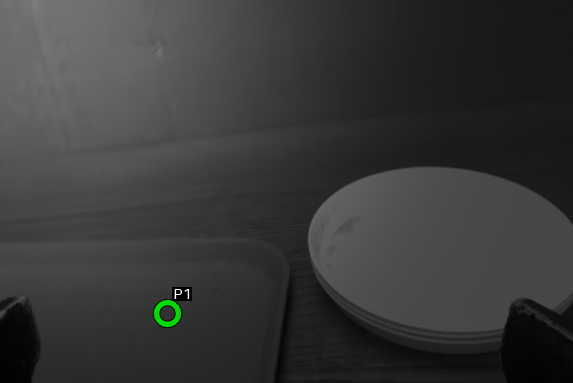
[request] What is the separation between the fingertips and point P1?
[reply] It's 285 millimeters.
